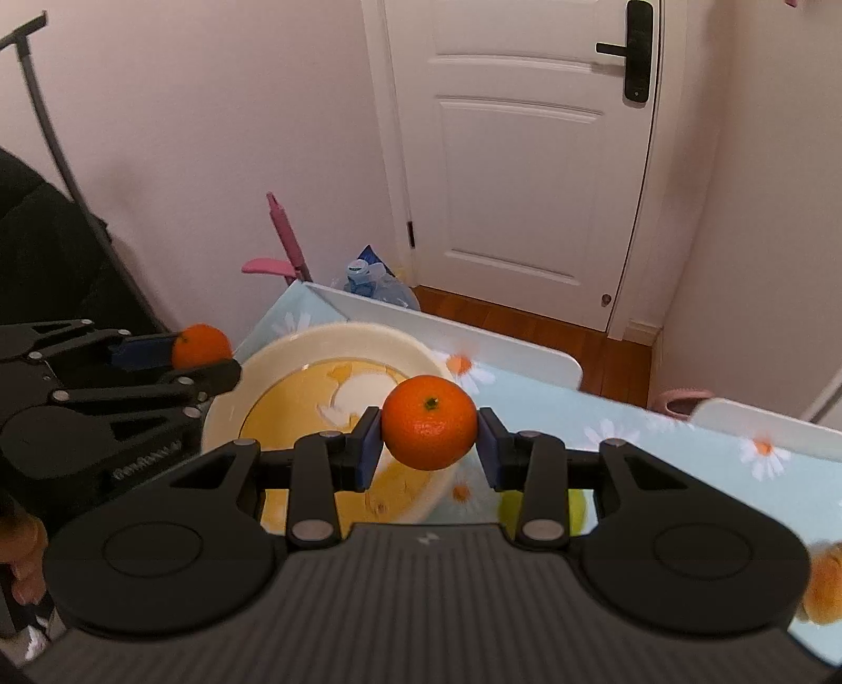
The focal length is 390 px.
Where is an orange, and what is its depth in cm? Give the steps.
Pixel: (428, 419)
Edge pixels: (381, 423), (477, 423)
Apparent size = 477 − 381 = 96 px
Physical size ≈ 3.2 cm
Depth = focal length × physical size ÷ apparent size = 390 × 3.2 ÷ 96 = 13.0 cm
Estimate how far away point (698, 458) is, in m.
0.24
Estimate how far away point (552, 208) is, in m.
1.10
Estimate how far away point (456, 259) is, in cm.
141.9
